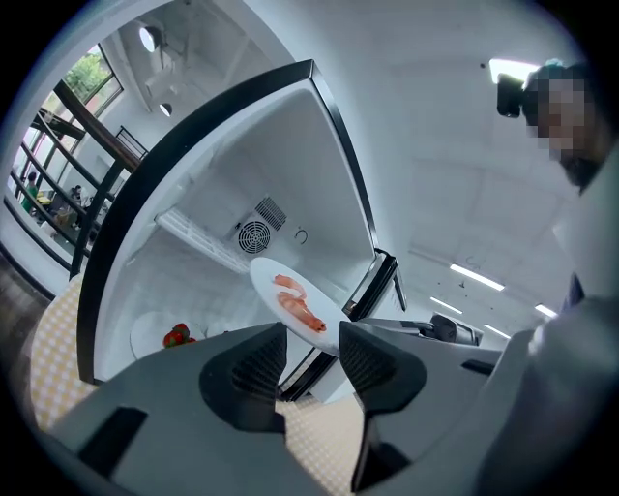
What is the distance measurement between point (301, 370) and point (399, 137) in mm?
2700

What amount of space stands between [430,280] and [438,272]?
2.150 feet

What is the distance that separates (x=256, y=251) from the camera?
360 millimetres

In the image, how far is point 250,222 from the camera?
32.7cm

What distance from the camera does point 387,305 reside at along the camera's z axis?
0.424 metres

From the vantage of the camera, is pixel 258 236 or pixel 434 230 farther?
pixel 434 230

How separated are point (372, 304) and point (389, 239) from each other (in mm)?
2641

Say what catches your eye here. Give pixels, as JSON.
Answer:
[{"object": "plate", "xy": [296, 301]}]

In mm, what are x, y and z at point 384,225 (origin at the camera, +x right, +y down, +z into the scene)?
(1187, -394, 2203)

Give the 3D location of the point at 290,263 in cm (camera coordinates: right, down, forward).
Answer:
(-6.4, 4.2, 45.6)

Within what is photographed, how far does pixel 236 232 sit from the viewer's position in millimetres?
313

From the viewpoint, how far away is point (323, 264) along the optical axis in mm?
425

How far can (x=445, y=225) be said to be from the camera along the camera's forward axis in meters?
2.458

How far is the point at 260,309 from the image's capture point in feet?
1.426

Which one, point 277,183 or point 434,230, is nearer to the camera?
point 277,183

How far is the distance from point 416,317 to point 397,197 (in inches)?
192.30

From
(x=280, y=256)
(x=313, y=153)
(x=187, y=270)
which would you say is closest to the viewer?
(x=313, y=153)

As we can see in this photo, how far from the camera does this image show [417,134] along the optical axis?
158.5 cm
